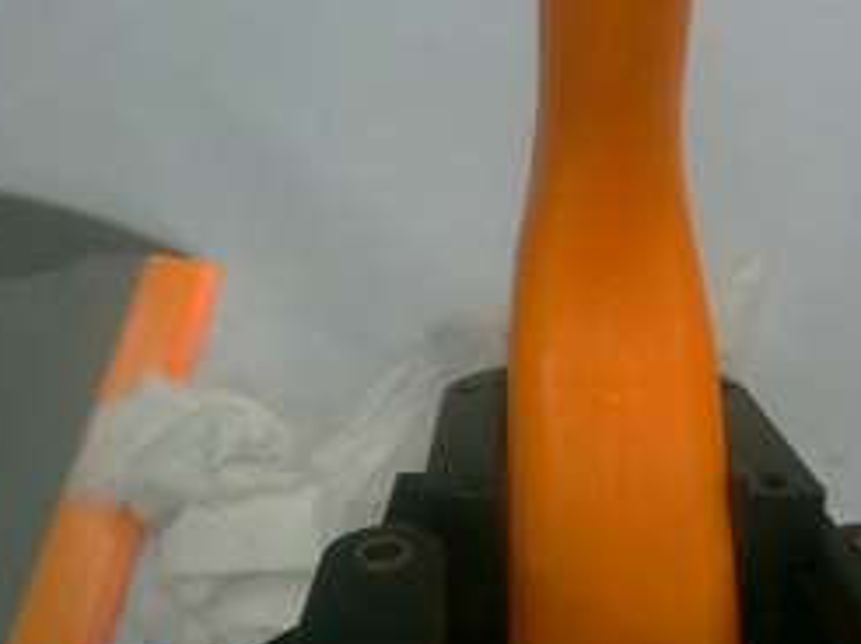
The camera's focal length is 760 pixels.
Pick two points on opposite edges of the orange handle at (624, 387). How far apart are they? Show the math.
Real span ≈ 2.3 cm
Endpoints: (510, 392), (716, 384)
Apparent span = √((716 − 510)² + (392 − 384)²) = 206 px
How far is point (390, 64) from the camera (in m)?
0.211
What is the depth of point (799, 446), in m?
0.159
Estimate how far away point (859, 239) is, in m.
0.178
